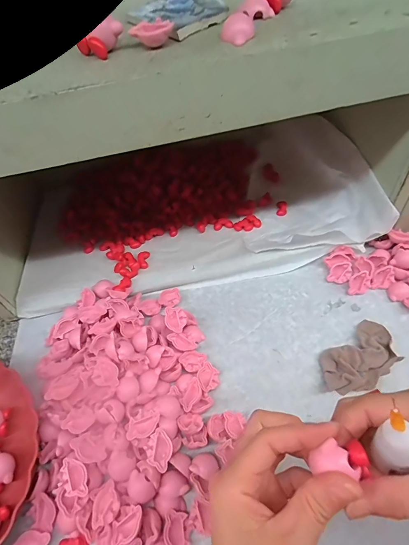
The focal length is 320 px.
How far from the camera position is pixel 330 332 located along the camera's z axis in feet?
1.381

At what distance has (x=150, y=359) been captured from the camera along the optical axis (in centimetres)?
39.3

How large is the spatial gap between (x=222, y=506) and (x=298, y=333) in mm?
276

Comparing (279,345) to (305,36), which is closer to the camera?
(305,36)

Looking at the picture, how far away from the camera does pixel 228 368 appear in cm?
40.5

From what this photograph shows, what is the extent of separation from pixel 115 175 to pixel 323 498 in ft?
1.777

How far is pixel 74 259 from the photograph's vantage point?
1.661ft

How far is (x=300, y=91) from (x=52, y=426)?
0.435 meters

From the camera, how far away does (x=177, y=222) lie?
53.5cm

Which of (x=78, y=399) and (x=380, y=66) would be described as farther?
(x=78, y=399)

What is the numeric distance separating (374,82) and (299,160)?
243 mm

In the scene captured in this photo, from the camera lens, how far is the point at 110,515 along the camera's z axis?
301 millimetres

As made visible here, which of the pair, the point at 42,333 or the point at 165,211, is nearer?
the point at 42,333

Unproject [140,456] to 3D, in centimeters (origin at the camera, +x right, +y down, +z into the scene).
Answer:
(-6.6, 19.1, 32.8)

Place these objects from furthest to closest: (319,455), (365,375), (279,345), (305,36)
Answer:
(279,345) > (365,375) > (305,36) > (319,455)

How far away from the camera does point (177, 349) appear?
0.407m

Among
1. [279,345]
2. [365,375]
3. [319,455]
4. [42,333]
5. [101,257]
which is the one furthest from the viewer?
[101,257]

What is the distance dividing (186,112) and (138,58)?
0.188 feet

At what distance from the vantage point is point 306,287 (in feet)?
1.533

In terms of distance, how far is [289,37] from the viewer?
0.881 feet

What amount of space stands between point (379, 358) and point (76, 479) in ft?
1.167

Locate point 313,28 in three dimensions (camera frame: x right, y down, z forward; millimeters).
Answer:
(94, -211, 273)

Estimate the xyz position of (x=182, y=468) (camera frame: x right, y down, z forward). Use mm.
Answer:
(-22, 199, 320)
